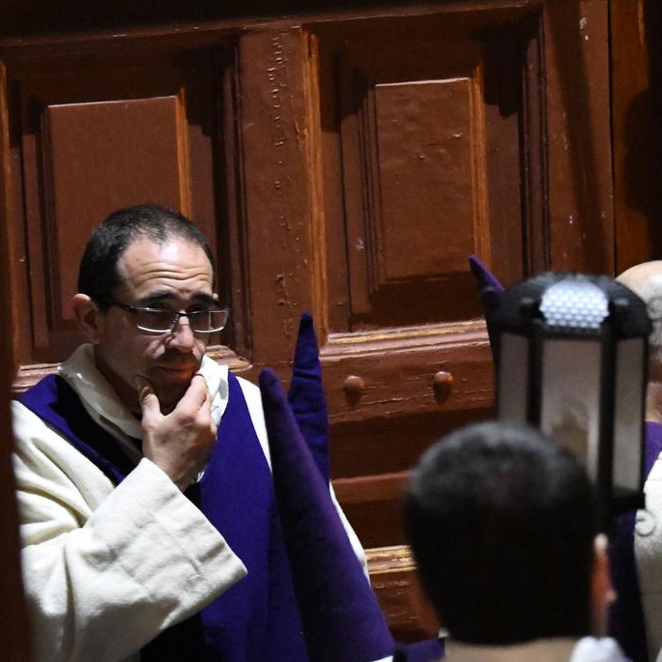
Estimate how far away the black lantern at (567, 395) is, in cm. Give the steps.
Edge pixels: (609, 277), (609, 517)
Physical span ≈ 25.5 cm
Apparent span = 517 − 277 = 240 px
Focal length ≈ 4230 px
Depth = focal length × physical span ÷ apparent span = 4230 × 25.5 ÷ 240 = 449.4 cm
